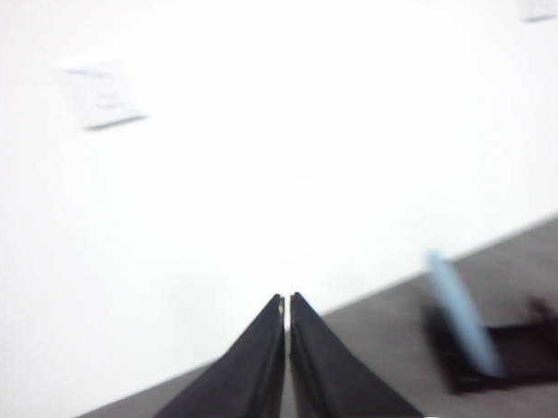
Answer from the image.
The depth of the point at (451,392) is 64.1 centimeters.
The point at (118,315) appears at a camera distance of 73.2 centimeters.
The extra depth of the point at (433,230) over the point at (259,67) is 22.7 centimeters.
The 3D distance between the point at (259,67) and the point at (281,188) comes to 22.2 centimeters.
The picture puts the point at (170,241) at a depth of 73.4 centimeters.
